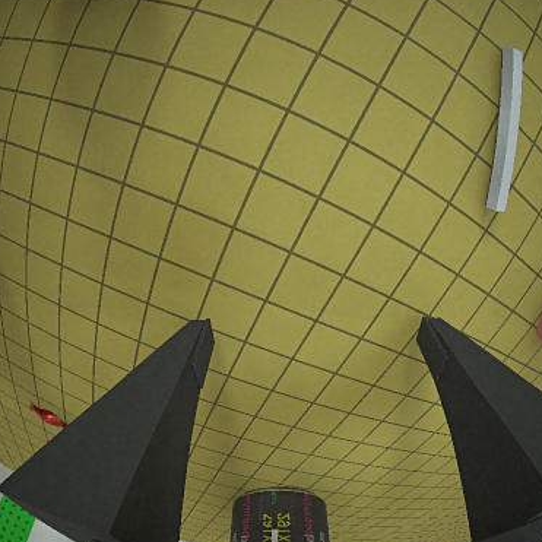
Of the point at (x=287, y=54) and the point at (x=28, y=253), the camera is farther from the point at (x=28, y=253).
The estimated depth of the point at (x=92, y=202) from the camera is 9.7 centimetres.
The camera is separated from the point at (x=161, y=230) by 10.1 centimetres.
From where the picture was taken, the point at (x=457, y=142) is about 8.4 centimetres away.
